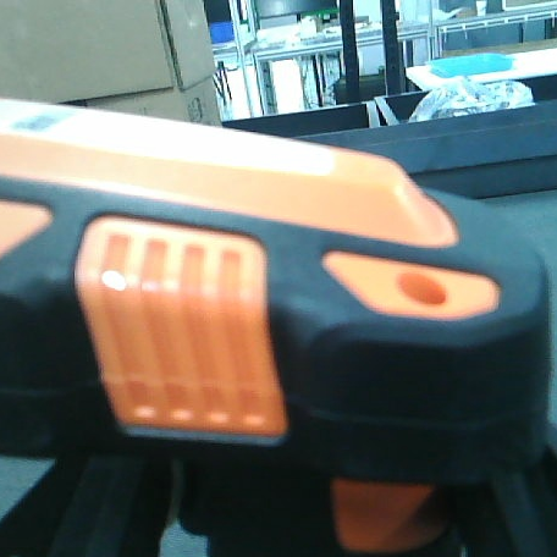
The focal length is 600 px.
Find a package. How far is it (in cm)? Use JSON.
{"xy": [461, 97], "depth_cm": 144.6}
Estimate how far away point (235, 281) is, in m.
0.06
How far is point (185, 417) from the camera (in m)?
0.07
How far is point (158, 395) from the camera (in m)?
0.07
